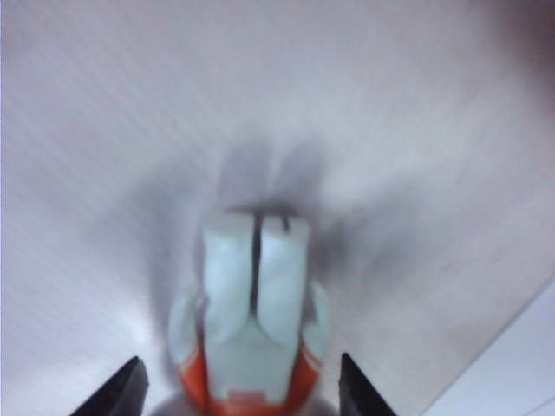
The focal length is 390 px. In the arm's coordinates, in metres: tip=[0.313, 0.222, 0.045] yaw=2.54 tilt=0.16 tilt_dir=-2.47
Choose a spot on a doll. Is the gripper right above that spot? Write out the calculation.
Doll: pixel (256, 295)
Where the gripper would land: (245, 360)
Error right in the image: about 0.002 m
Error up in the image: about 0.016 m
Image right, in the arm's axes = (cos(yaw), sin(yaw)) = (cos(2.54), sin(2.54)) = (-0.824, 0.566)
Image up, in the arm's axes = (-sin(yaw), cos(yaw)) = (-0.566, -0.824)
Move = error right * image right + error up * image up = 0.002 * (-0.824, 0.566) + 0.016 * (-0.566, -0.824) = (-0.011, -0.012) m
Target = tip + move = (0.313, 0.222) + (-0.011, -0.012) = (0.302, 0.210) m
Distance to move = sqrt((-0.011)^2 + (-0.012)^2) = 0.016 m
Lined up (within 0.02 m)? 0.016 < 0.02, so yes
